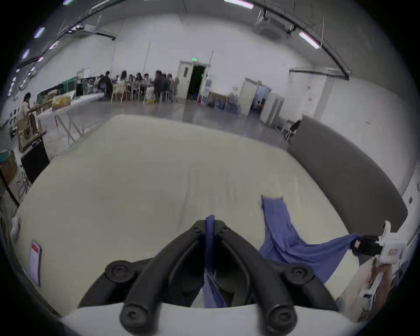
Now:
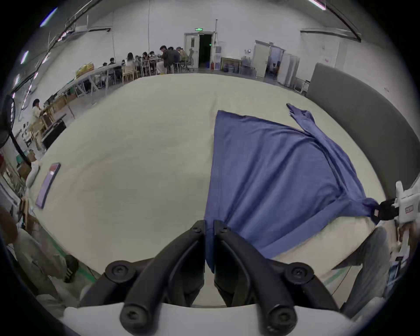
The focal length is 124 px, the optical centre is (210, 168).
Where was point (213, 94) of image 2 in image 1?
[183, 182]
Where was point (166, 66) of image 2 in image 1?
[155, 93]
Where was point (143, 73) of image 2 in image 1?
[133, 95]
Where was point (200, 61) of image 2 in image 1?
[189, 92]
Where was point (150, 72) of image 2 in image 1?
[139, 96]
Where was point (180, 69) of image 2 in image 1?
[168, 99]
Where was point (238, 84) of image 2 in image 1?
[216, 151]
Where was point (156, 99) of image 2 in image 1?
[121, 183]
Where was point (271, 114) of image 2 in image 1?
[241, 218]
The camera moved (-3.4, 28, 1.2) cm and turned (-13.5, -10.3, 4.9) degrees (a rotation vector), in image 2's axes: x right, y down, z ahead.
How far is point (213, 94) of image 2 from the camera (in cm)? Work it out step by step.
In image 1: (183, 182)
Lens distortion: too large to triangulate
Estimated depth ≈ 50.6 cm
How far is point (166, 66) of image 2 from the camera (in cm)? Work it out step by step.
In image 1: (155, 93)
Lens distortion: too large to triangulate
Estimated depth ≈ 321.1 cm
